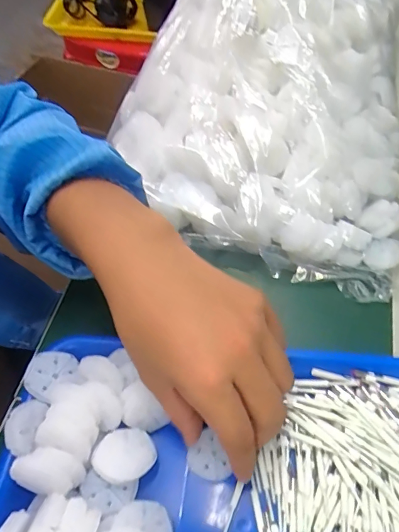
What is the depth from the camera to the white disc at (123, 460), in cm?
28.6
